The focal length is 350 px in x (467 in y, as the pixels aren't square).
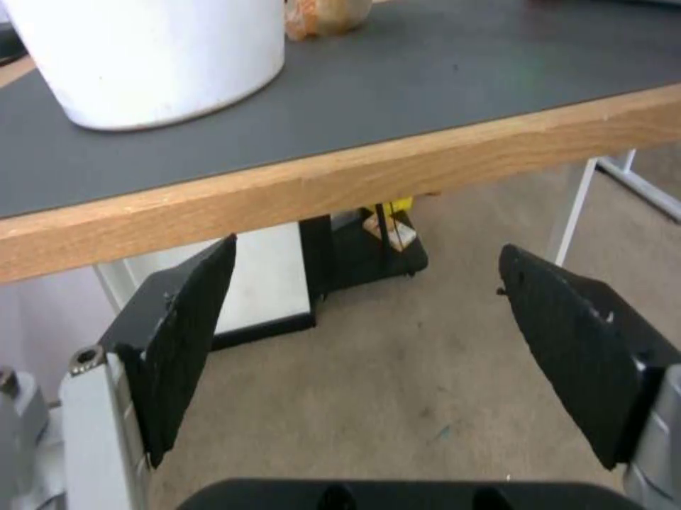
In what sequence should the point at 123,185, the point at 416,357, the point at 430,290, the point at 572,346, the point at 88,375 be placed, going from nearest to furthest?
the point at 88,375 → the point at 572,346 → the point at 123,185 → the point at 416,357 → the point at 430,290

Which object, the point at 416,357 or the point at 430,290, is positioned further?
the point at 430,290

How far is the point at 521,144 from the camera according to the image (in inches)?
8.47

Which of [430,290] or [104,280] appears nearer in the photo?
[104,280]

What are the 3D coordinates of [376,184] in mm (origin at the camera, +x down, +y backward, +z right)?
(-34, -212, 21)

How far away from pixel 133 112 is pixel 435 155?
21.2cm

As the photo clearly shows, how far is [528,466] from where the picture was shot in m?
0.822

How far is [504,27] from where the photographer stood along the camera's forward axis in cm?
36.0

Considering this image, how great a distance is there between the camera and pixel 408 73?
0.293 metres

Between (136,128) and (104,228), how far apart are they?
0.085m

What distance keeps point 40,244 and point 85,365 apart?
0.567ft

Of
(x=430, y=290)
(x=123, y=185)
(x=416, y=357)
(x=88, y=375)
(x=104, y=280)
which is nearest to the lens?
(x=88, y=375)

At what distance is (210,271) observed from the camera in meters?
0.106

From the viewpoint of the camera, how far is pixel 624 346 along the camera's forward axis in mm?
77

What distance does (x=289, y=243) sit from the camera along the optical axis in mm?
1068

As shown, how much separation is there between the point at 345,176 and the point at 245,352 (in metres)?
1.007

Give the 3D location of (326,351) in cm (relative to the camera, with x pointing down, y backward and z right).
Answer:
(22.0, -108.9, -4.5)

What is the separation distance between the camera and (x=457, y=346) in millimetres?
1050

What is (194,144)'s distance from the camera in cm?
23.8

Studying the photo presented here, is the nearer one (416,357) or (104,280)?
(104,280)

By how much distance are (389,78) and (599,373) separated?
0.245 metres

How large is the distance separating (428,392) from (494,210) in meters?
0.804

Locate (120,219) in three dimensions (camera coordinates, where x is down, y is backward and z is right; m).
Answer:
(-0.016, -0.196, -0.126)
